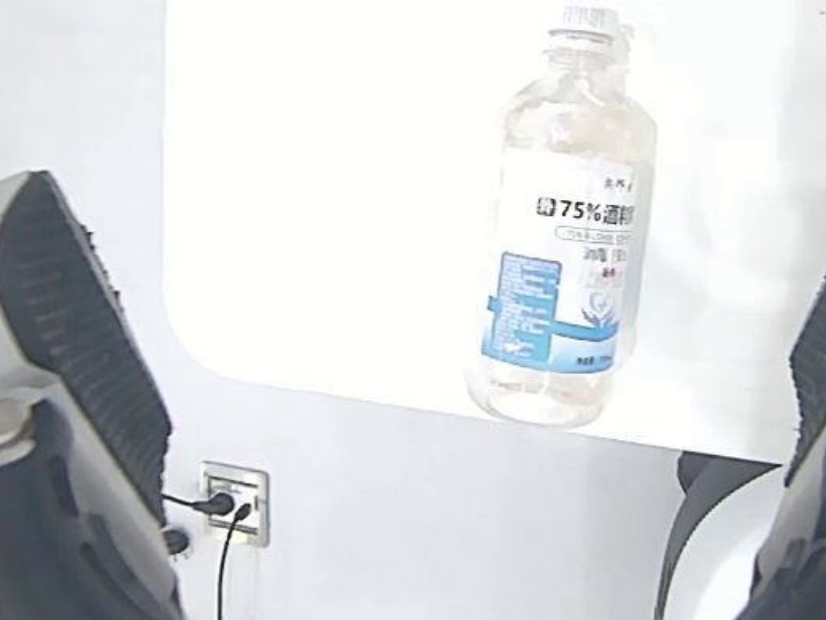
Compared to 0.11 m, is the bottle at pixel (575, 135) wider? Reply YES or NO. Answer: NO
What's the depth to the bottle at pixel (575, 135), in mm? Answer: 313 mm
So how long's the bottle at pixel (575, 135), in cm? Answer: 18 cm
